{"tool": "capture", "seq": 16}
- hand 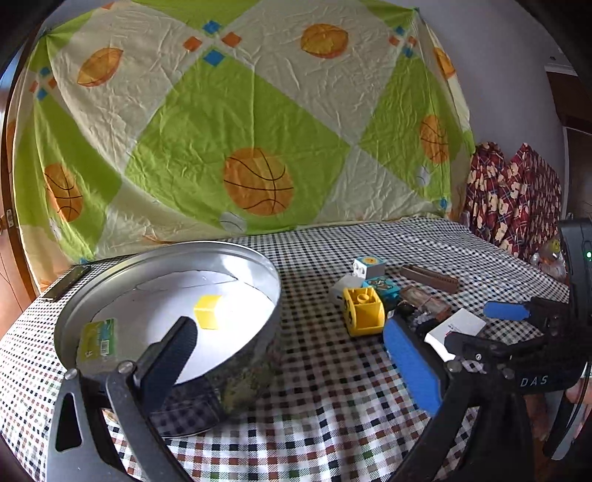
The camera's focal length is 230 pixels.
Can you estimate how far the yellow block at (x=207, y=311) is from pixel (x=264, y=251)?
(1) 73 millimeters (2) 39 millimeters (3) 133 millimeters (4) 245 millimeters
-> (4) 245 millimeters
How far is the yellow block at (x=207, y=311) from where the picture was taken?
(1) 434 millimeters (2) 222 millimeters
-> (2) 222 millimeters
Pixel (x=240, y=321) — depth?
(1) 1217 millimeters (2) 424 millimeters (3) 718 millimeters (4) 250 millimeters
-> (4) 250 millimeters
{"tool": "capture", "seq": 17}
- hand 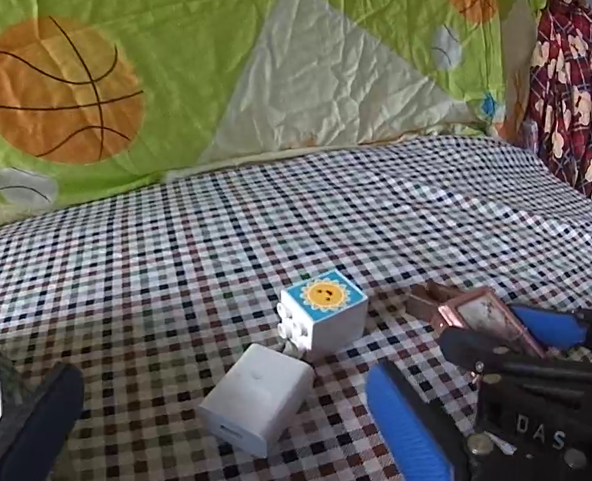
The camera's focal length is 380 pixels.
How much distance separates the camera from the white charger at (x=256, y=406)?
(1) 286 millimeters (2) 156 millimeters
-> (2) 156 millimeters
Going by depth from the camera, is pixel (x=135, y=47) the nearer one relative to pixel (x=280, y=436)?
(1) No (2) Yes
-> (1) No
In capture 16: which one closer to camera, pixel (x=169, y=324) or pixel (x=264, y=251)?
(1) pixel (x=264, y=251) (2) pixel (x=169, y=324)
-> (2) pixel (x=169, y=324)
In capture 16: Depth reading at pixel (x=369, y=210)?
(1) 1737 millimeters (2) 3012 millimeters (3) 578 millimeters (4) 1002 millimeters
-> (3) 578 millimeters
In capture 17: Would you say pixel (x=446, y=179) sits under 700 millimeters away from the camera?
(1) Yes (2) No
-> (1) Yes
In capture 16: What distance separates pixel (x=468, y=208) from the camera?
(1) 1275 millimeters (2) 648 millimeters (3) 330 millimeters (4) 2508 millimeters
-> (2) 648 millimeters
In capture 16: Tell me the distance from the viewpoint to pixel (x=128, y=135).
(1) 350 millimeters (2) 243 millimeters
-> (1) 350 millimeters
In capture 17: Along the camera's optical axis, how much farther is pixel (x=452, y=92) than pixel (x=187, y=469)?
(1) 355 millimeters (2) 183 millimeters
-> (1) 355 millimeters
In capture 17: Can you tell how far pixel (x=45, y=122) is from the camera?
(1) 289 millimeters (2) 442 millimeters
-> (1) 289 millimeters
